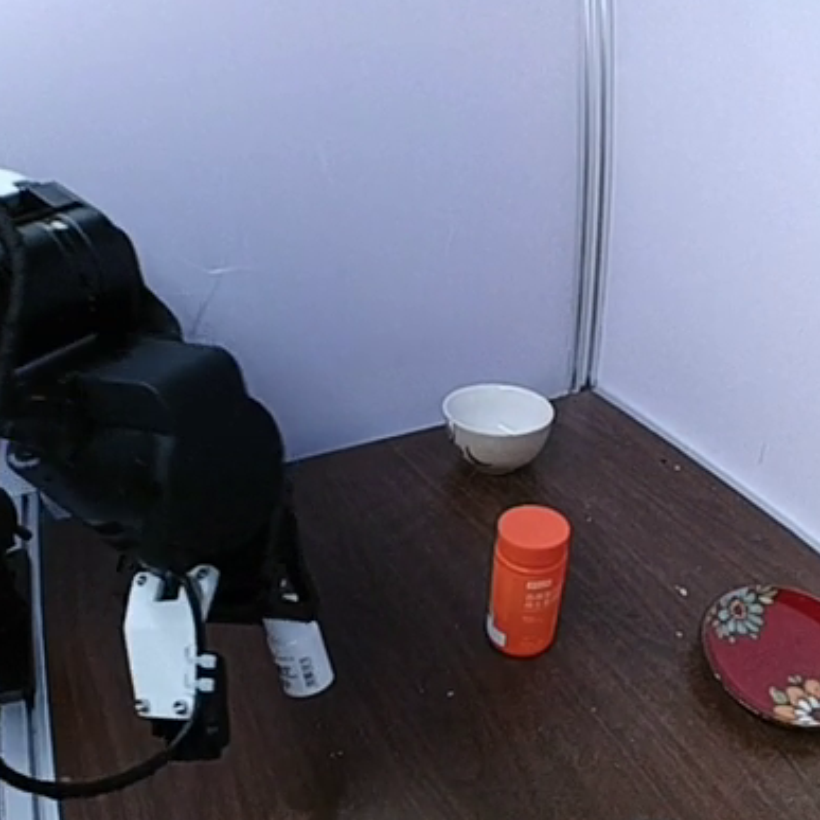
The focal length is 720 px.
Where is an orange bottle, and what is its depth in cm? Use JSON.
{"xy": [530, 535], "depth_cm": 48.0}
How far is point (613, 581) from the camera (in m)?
0.589
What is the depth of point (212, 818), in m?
0.430
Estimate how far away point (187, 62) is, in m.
0.602
